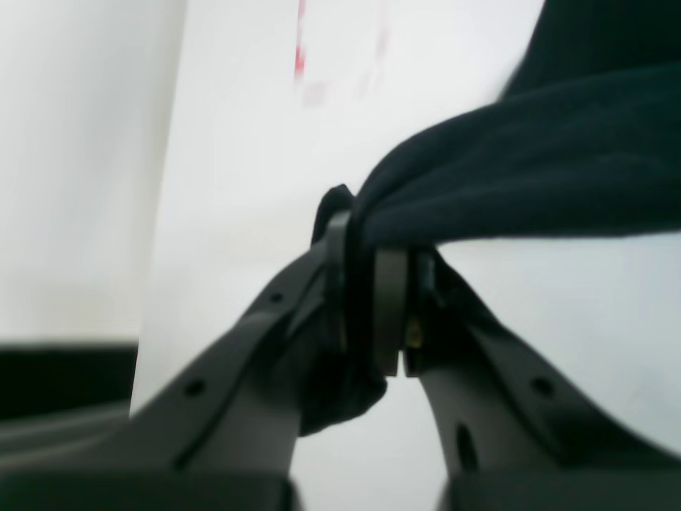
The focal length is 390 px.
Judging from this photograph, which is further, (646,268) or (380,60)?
(380,60)

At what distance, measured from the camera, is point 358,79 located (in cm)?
31.4

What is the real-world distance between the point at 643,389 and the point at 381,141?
0.750ft

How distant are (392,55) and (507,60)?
0.294ft

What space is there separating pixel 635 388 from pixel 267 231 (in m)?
0.280

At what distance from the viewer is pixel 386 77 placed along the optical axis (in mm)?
300

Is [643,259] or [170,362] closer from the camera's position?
[643,259]

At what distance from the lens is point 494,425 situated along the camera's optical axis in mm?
63

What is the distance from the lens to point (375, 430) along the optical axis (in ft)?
0.848

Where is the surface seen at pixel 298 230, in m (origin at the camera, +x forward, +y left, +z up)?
(0.320, 0.034, 0.021)

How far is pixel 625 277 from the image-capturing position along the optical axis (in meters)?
0.204

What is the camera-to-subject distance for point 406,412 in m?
0.249

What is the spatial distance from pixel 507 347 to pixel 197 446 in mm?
52

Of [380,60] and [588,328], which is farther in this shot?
[380,60]

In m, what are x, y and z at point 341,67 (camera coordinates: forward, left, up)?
(0.325, -0.002, 0.158)

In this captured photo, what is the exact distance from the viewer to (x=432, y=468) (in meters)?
0.235

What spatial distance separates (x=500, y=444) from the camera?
0.200 ft
